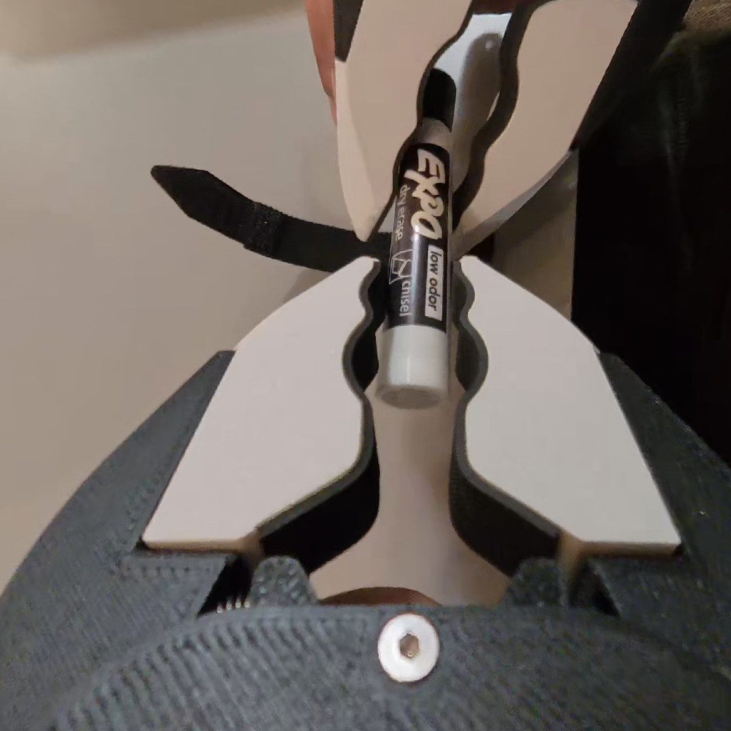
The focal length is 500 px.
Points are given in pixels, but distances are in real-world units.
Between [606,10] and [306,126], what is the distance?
0.510ft

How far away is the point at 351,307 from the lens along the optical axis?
10.8 cm

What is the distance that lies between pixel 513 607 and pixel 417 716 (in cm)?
1.4

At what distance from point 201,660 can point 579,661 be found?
1.45 inches

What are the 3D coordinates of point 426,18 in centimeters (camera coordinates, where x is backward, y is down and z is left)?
(-11.9, -9.1, -1.6)

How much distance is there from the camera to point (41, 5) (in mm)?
333

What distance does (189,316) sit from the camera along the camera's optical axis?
241mm

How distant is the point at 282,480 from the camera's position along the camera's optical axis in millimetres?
76

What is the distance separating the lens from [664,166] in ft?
0.77

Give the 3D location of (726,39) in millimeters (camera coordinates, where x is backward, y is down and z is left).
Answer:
(-232, -177, -196)

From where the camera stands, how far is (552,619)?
0.178 feet

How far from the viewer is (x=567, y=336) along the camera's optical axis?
0.10 metres

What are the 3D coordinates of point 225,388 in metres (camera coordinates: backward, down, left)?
(-0.092, 0.003, 0.023)

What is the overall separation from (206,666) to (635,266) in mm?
269

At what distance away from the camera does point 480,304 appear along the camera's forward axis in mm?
105

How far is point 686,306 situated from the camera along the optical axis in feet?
0.78
